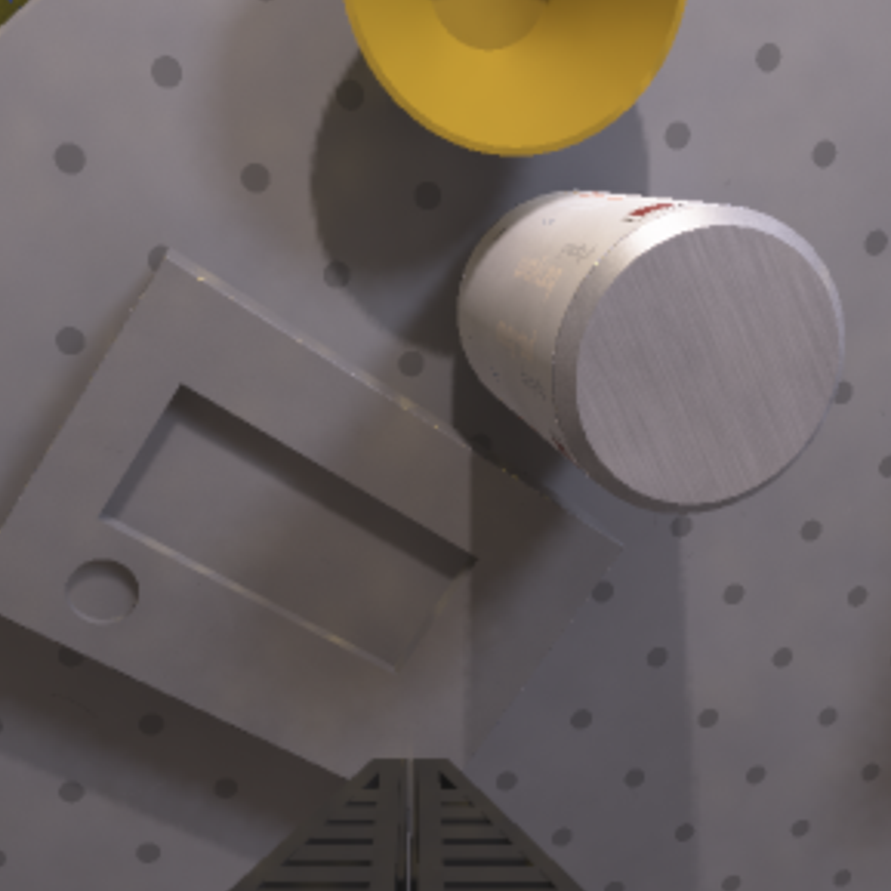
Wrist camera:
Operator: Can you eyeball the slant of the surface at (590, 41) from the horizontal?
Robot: about 50 deg
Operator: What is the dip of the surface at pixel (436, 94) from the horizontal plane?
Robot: about 51 deg
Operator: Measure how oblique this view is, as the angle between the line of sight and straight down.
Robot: about 20 deg
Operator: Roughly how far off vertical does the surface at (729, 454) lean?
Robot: about 90 deg
